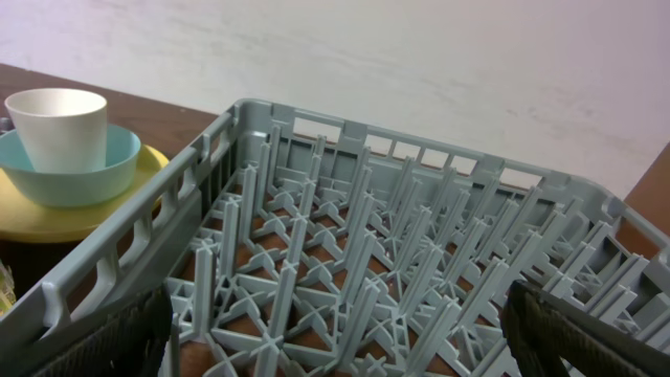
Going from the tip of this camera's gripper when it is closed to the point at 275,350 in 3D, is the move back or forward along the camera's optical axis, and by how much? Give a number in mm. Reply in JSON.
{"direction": "forward", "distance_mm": 140}

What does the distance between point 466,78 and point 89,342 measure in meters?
0.591

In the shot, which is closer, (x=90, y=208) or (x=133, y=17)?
(x=90, y=208)

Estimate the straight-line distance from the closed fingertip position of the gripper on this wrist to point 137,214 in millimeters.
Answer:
173

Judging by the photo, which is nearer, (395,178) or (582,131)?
(395,178)

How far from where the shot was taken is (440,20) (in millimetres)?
513

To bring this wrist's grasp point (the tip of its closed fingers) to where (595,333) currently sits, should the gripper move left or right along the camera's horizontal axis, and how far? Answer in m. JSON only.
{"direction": "right", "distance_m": 0.050}

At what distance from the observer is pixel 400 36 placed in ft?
1.731

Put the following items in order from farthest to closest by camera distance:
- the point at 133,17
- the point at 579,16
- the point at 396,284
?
the point at 133,17
the point at 579,16
the point at 396,284

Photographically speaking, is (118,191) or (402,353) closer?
(402,353)

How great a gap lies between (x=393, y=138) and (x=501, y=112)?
0.868 ft

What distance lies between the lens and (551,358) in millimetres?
79

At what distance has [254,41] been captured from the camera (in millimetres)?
547

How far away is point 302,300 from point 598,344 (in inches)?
9.54

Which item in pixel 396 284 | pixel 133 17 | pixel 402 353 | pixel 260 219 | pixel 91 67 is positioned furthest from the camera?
pixel 91 67

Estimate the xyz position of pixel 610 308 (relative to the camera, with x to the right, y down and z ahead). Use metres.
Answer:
(0.253, 0.110, 0.305)

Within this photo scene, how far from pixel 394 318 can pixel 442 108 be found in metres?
0.403

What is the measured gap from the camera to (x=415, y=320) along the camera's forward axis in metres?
0.289

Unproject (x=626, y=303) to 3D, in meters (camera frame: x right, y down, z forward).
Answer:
(0.260, 0.103, 0.298)

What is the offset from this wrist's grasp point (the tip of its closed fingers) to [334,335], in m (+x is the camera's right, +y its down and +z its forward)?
(0.002, 0.080, 0.167)

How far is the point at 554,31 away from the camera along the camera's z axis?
51.1 cm

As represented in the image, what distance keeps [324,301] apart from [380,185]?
7.61 inches

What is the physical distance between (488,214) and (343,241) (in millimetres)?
219

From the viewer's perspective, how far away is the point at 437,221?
1.409 ft

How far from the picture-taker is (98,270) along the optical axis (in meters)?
0.197

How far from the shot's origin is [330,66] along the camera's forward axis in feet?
1.828

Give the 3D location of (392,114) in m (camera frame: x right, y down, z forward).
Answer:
(0.104, -0.125, 0.589)
